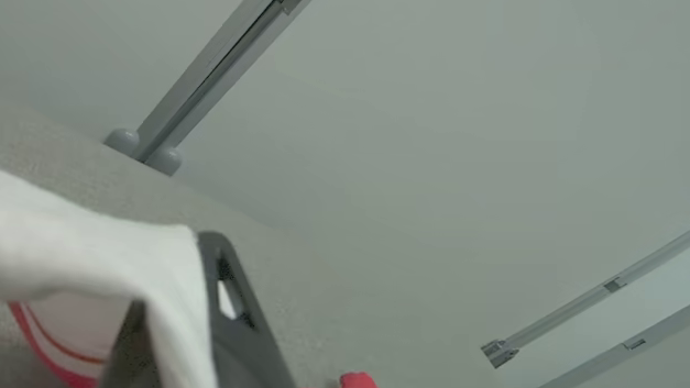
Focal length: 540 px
### Now find how far the surface at (x=407, y=50) is from the surface at (x=12, y=13). [centimeters] Answer in a sentence.
I get 48.9 centimetres.

### Is distance camera to the surface at (x=248, y=348) smaller than 17 centimetres? Write 1 for yes and 0 for no.
1

### Guess how far the surface at (x=667, y=241) is from the lens. [centimeters] Tell me briefly.
Around 126.7 centimetres.

### Which of the surface at (x=536, y=25) or the surface at (x=513, y=373) is the shorter distance from the camera? Answer in a sentence.
The surface at (x=536, y=25) is closer to the camera.

### Who's closer to the camera, the surface at (x=12, y=13) or the surface at (x=407, y=50)? Tell me briefly.
the surface at (x=12, y=13)

